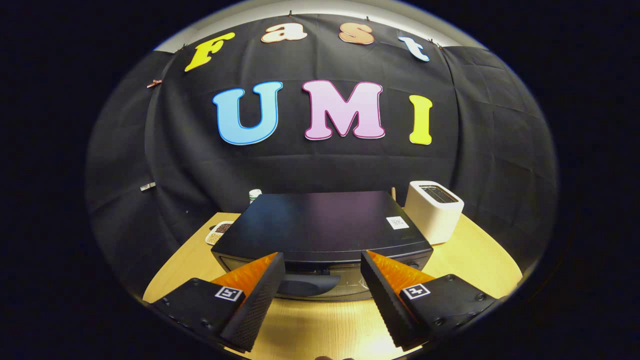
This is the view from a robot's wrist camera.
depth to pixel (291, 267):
17.6 cm
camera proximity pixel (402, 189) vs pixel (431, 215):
Pixel (431, 215)
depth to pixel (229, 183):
67.3 cm
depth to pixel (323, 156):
69.6 cm
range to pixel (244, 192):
70.1 cm
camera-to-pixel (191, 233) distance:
65.1 cm
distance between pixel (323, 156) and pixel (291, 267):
58.4 cm
